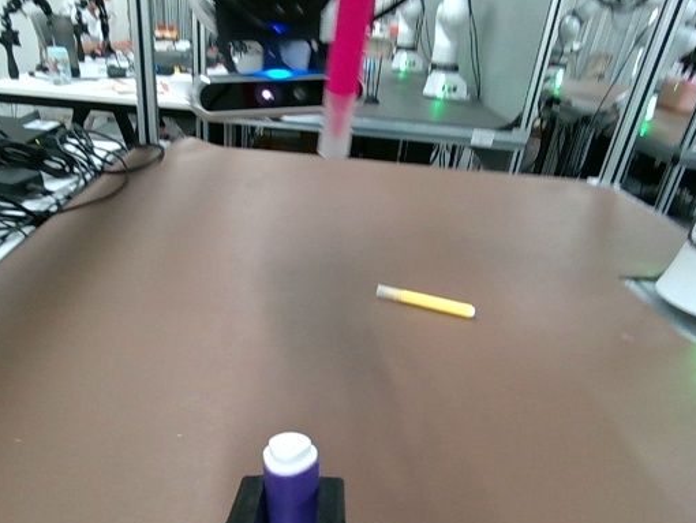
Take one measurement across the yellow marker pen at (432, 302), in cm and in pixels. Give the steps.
Real size ≈ 13.7 cm
Edge pixels: (376, 290), (476, 313)
Apparent size = √((476 − 376)² + (313 − 290)²) = 103 px
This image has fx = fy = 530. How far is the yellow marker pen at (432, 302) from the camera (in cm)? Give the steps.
Distance from the camera = focal length × real size ÷ apparent size = 530 × 13.7 ÷ 103 = 70.5 cm
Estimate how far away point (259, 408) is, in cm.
51.5
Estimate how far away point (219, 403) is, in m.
0.516
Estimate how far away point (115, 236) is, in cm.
84.0
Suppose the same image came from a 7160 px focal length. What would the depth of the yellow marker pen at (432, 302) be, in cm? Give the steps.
Distance from the camera = focal length × real size ÷ apparent size = 7160 × 13.7 ÷ 103 = 952.3 cm
